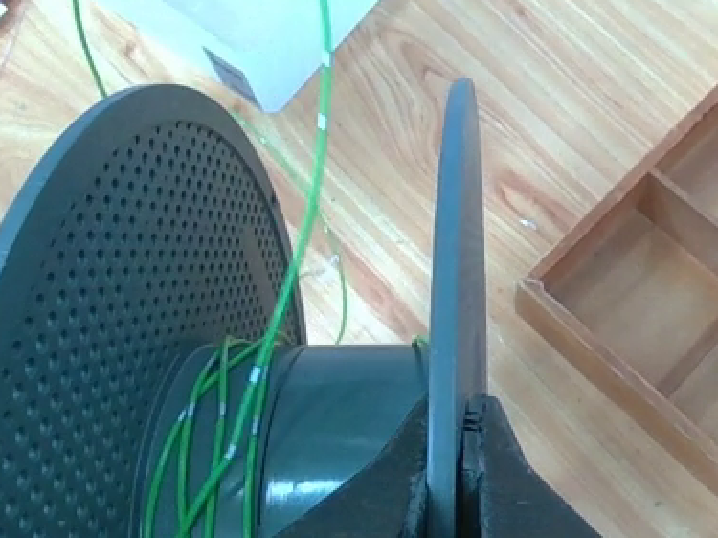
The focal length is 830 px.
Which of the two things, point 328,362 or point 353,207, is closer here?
point 328,362

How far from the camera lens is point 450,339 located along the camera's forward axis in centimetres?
11.2

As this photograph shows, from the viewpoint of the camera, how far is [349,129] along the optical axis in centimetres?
47.6

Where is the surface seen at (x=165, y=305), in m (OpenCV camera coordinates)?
(-0.038, 0.008, 0.174)

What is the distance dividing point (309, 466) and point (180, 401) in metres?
0.030

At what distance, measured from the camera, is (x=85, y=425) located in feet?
0.477

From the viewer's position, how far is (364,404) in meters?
0.166

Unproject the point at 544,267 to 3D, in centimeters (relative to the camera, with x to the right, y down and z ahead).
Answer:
(8.8, -0.1, 37.9)

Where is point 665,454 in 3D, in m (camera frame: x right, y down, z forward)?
(0.152, 0.092, 0.387)

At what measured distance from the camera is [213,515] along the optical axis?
0.523ft

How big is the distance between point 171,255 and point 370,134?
30.7 cm

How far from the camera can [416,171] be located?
0.459 metres

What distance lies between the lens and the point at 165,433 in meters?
0.166

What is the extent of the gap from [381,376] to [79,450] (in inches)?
2.33

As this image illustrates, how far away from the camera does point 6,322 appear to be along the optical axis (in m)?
0.128

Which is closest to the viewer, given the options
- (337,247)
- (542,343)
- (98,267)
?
(98,267)

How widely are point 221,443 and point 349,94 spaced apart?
13.66 inches

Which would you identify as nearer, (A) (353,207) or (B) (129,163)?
(B) (129,163)

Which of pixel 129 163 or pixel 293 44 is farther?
pixel 293 44

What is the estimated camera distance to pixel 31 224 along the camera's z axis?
135 millimetres

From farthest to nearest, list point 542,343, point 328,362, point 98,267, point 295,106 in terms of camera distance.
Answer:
point 295,106 > point 542,343 > point 328,362 > point 98,267

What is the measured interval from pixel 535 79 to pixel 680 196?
0.127m

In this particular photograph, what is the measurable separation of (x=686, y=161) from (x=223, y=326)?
320mm
